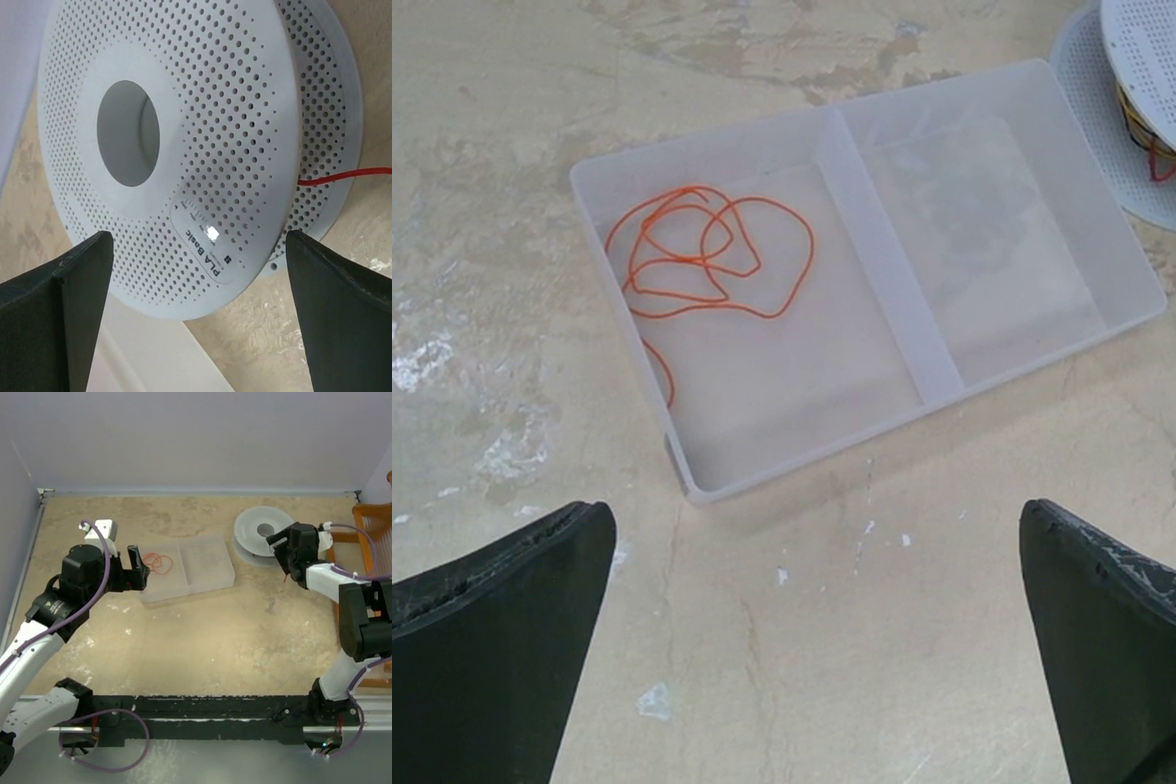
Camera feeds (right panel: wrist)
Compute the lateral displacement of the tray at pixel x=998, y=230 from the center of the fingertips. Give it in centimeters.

It's 10.4 centimeters right.

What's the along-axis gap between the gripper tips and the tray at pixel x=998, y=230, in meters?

Estimated 0.303 meters.

